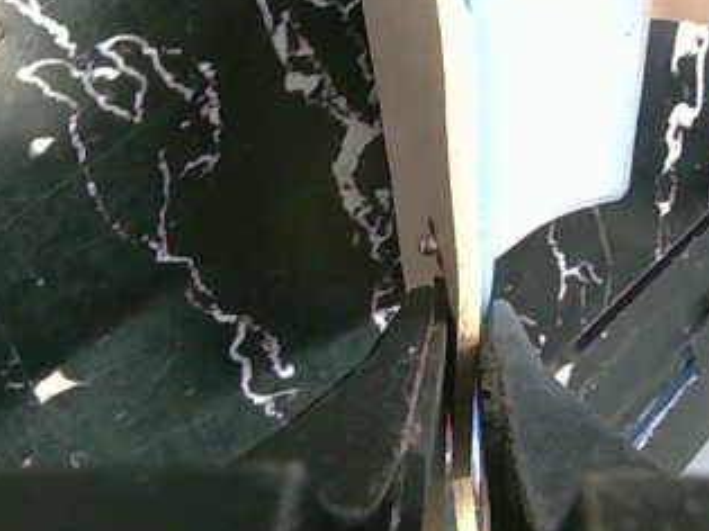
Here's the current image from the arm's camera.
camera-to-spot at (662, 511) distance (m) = 0.033
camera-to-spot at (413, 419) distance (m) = 0.093
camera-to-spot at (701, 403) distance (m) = 0.378
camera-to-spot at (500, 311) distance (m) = 0.133
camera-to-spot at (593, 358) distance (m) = 0.295
